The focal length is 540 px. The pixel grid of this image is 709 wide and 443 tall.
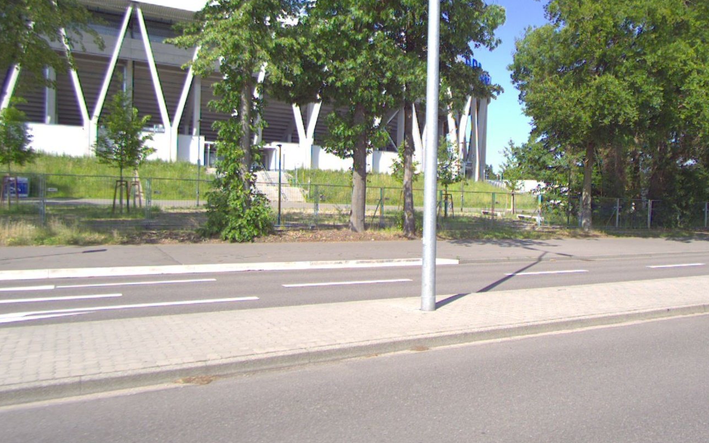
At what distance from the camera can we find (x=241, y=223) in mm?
19534

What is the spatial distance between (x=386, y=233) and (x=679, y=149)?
2557 cm

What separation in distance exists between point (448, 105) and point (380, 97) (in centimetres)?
265

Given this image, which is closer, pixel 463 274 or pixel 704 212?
pixel 463 274

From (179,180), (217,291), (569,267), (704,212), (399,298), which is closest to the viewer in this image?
(399,298)

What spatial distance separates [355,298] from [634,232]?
26222 millimetres

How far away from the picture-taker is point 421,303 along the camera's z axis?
758 centimetres

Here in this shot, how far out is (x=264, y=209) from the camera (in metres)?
19.7

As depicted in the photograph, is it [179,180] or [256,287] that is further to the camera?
[179,180]

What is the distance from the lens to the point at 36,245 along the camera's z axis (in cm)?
1541

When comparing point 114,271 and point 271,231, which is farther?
point 271,231

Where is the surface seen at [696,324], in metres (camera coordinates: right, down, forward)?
(4.49, 1.31, 6.94)

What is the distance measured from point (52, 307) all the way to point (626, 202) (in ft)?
125

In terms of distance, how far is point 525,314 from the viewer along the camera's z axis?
284 inches

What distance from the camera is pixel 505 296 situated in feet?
28.5

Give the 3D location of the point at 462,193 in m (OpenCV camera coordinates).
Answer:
(13.86, -3.49, 68.87)

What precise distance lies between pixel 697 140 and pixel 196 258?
31049 millimetres

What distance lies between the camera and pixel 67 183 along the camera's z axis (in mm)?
48376

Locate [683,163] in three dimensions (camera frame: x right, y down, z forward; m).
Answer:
(24.30, -4.09, 38.89)

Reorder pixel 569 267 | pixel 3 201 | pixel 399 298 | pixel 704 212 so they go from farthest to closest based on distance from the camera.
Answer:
pixel 704 212 > pixel 3 201 > pixel 569 267 > pixel 399 298

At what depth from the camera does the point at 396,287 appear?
34.7ft

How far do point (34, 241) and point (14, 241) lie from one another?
0.47 m

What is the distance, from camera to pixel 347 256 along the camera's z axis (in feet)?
50.1
